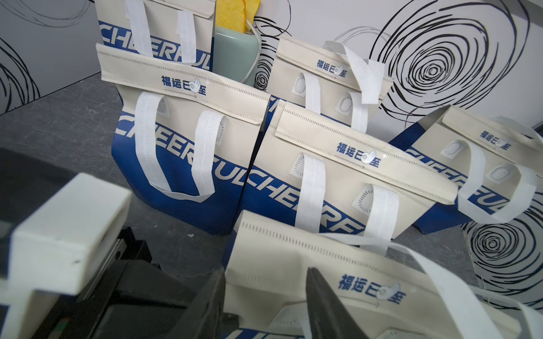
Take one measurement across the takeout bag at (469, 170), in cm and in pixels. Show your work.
Real size ≈ 18.2 cm
Edge pixels: (461, 108), (477, 221)
Apparent size = √((477 - 461)² + (221 - 108)²) = 114 px
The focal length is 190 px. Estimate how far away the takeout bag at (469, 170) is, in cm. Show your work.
Depth = focal length × real size / apparent size = 190 × 18.2 / 114 = 30.3 cm
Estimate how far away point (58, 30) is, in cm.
47.7
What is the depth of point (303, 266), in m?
0.112
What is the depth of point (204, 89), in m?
0.216
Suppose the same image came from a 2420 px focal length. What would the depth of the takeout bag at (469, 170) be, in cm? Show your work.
Depth = focal length × real size / apparent size = 2420 × 18.2 / 114 = 386.4 cm
